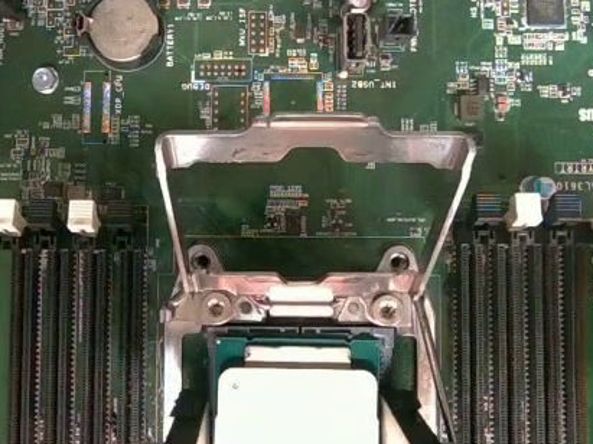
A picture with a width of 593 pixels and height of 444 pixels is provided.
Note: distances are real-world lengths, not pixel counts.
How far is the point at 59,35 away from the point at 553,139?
0.481 feet

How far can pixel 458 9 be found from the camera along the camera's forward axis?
0.548 feet

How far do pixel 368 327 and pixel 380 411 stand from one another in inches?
0.85

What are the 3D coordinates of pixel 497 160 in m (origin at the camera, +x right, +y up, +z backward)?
(0.057, 0.018, -0.167)

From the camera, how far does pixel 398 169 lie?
166 millimetres

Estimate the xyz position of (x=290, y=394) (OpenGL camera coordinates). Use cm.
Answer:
(-0.2, -4.5, -15.2)

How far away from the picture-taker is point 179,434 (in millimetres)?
128

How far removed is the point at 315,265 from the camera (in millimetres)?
164

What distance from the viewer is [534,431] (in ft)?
0.538

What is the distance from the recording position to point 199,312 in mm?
158

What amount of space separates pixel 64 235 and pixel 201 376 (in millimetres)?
55

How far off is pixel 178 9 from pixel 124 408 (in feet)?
0.378

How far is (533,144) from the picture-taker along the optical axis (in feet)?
0.550

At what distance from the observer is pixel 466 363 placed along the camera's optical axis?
0.164 metres

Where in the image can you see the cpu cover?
(315, 139)
